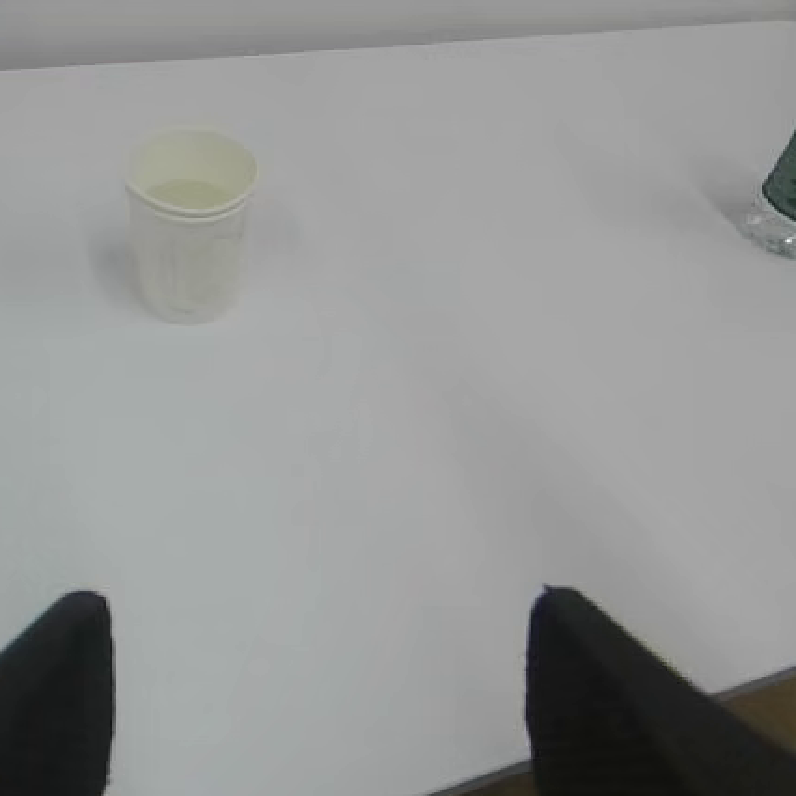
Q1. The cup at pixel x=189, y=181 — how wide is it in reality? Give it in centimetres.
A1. 5.7 cm

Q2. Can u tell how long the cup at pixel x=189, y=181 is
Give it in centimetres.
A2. 10.1 cm

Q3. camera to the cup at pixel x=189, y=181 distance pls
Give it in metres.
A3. 0.484 m

